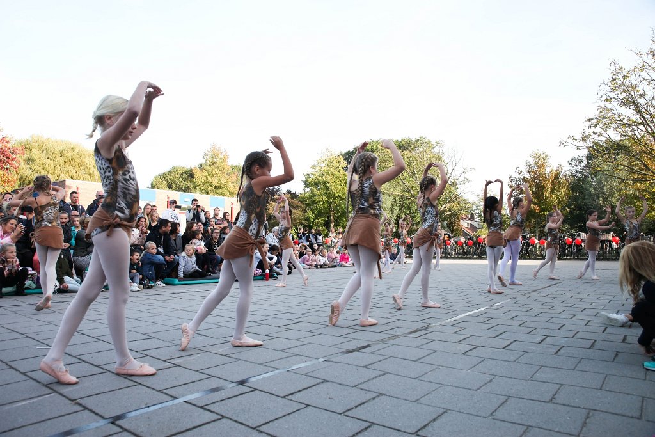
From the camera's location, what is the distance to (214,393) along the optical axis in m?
2.72

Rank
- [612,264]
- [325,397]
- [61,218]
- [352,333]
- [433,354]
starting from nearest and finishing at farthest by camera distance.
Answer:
[325,397]
[433,354]
[352,333]
[61,218]
[612,264]

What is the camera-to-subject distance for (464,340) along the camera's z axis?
167 inches

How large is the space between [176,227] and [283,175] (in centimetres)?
788

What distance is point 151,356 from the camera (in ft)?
11.9

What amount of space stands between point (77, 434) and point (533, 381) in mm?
2722

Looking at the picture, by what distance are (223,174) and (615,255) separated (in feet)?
118

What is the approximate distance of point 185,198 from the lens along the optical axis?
36.0 meters

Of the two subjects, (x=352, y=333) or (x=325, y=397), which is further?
(x=352, y=333)

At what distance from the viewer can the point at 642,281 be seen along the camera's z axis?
425cm

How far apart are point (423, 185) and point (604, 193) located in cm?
3333

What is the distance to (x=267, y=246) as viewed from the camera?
1353 cm

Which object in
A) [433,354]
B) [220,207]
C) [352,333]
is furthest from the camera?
[220,207]

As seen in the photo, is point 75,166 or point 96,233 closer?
point 96,233

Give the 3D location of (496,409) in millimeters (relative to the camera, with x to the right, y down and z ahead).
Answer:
(943, 1070, 2482)

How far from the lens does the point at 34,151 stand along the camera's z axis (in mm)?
40812

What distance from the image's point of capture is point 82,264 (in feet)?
29.5

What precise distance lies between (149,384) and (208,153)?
4806 centimetres

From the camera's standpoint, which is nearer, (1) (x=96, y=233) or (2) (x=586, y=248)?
(1) (x=96, y=233)

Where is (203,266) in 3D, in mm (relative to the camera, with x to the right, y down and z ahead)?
(-3257, 1262, 11672)

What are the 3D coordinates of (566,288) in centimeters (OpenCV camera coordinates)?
(498, 145, 925)

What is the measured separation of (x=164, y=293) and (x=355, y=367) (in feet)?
19.9

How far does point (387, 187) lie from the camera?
40562 mm
